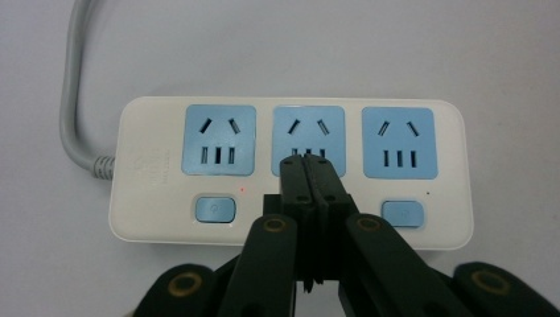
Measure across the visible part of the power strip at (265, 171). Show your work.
Physical size ≈ 16.6 cm
Edge pixels: (115, 168), (467, 175)
Size in pixels = √((467 − 115)² + (175 − 168)²) = 352 px
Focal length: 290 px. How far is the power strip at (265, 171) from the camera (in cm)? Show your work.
Distance from the camera = focal length × physical size ÷ size in pixels = 290 × 16.6 ÷ 352 = 13.7 cm
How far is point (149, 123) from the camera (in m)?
0.139
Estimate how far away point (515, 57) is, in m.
0.174
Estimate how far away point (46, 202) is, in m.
0.162
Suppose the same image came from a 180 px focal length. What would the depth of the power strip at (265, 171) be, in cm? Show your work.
Distance from the camera = focal length × physical size ÷ size in pixels = 180 × 16.6 ÷ 352 = 8.5 cm
